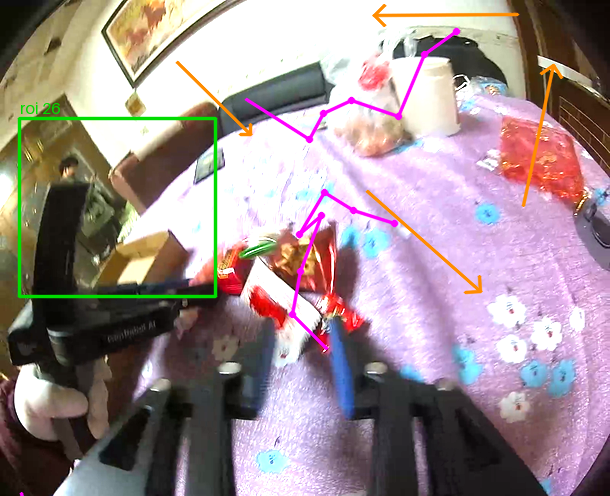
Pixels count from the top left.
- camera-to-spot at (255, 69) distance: 121.1 centimeters
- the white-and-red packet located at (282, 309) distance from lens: 15.0 centimeters
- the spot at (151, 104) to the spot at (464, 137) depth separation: 132.2 centimeters
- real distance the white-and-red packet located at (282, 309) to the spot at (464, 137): 30.1 centimeters
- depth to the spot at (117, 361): 17.1 centimeters
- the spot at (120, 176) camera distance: 96.1 centimeters
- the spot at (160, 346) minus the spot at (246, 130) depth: -37.5 centimeters
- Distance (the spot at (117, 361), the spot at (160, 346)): 5.7 centimeters
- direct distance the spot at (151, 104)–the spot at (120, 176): 127.4 centimeters
